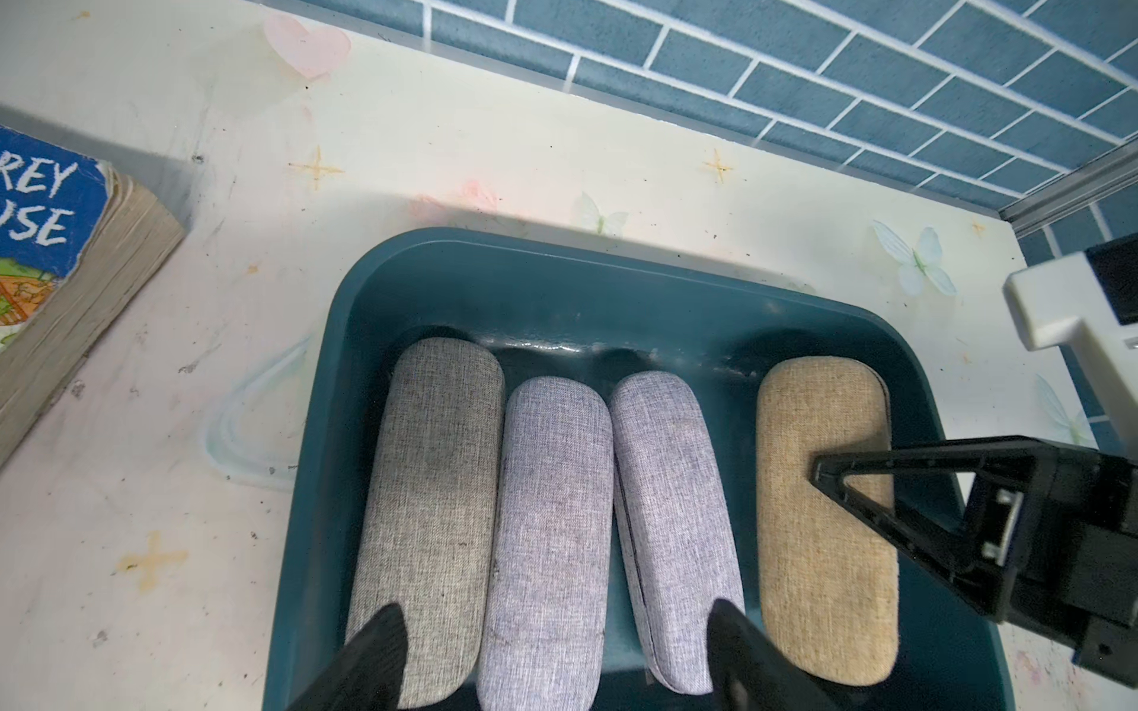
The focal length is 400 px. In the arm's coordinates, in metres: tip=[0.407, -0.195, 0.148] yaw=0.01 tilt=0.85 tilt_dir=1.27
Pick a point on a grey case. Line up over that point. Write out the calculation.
Grey case: pixel (673, 524)
Where the gripper would land: (487, 564)
Gap right in the picture ≈ 0.094 m
Gap up in the picture ≈ 0.015 m
Picture right, in the arm's axes = (cos(yaw), sin(yaw)) = (cos(0.01), sin(0.01)) = (1.000, 0.010)
Picture up, in the arm's axes = (-sin(yaw), cos(yaw)) = (-0.010, 1.000)
Move = gap right × picture right + gap up × picture up = 0.094 × (1.000, 0.010) + 0.015 × (-0.010, 1.000) = (0.094, 0.016) m
Goal = tip + move = (0.407, -0.195) + (0.094, 0.016) = (0.501, -0.179) m
Length of the move = √(0.094² + 0.016²) = 0.095 m
Already lined up (within 0.02 m)? 0.095 ≥ 0.02, so no
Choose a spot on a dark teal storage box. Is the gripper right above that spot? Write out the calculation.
Dark teal storage box: pixel (590, 317)
Where the gripper would land: (487, 564)
Gap right in the picture ≈ 0.056 m
Gap up in the picture ≈ 0.127 m
Picture right, in the arm's axes = (cos(yaw), sin(yaw)) = (cos(0.01), sin(0.01)) = (1.000, 0.010)
Picture up, in the arm's axes = (-sin(yaw), cos(yaw)) = (-0.010, 1.000)
Move = gap right × picture right + gap up × picture up = 0.056 × (1.000, 0.010) + 0.127 × (-0.010, 1.000) = (0.055, 0.128) m
Goal = tip + move = (0.407, -0.195) + (0.055, 0.128) = (0.462, -0.067) m
Length of the move = √(0.055² + 0.128²) = 0.139 m
Lined up (within 0.02 m)? 0.139 ≥ 0.02, so no
